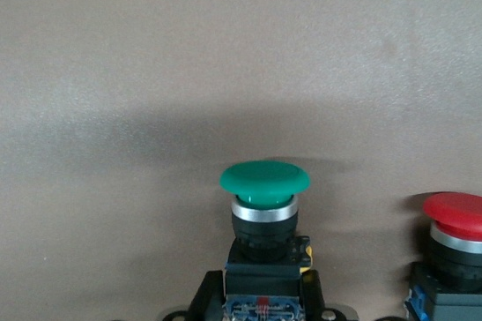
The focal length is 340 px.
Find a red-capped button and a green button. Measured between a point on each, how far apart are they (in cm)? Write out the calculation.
Red-capped button: pixel (467, 216), depth ~ 14.4 cm
Green button: pixel (265, 184), depth ~ 13.7 cm
Difference across the image ~ 8.6 cm
Depth difference = 14.4 - 13.7 = 0.7 cm
Straight-line distance = sqrt(difference across the image**2 + depth difference**2) = sqrt(8.6**2 + 0.7**2) = 8.6 cm
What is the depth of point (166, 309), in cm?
18.0
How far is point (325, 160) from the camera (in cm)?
16.7
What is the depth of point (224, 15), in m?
0.157
